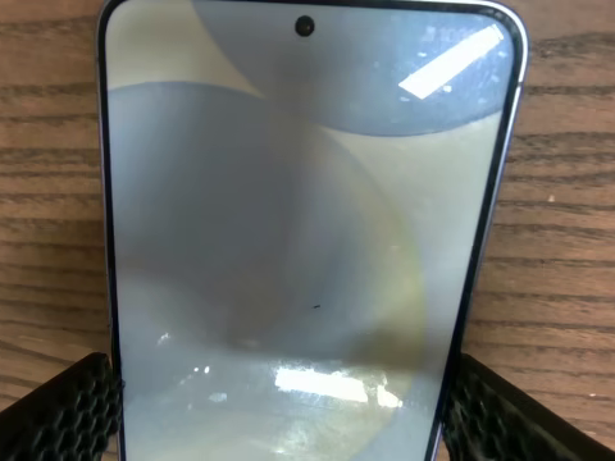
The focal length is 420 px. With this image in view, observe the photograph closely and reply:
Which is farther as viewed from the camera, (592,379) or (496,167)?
(592,379)

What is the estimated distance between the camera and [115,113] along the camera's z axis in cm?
7.8

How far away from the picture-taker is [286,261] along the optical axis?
8.5 centimetres

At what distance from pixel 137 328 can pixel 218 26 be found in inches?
2.56

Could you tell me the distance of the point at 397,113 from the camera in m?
0.08

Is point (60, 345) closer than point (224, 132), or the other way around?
point (224, 132)

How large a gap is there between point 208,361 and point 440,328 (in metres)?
0.05

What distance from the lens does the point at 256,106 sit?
0.08 metres

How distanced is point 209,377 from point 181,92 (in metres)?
0.06

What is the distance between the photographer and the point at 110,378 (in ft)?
0.30

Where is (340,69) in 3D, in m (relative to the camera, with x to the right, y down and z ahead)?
(0.006, -0.029, 0.076)

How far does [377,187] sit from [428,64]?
2.3 centimetres

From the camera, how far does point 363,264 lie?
85 mm

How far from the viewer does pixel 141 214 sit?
0.08 meters

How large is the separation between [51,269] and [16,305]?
0.050 feet

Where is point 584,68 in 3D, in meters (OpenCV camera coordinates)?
(0.054, -0.032, 0.086)

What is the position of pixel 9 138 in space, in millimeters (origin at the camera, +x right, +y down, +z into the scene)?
(-67, -21, 87)

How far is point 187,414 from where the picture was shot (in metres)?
0.10

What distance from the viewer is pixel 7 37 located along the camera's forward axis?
0.266ft

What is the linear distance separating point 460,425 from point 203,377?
0.06 meters
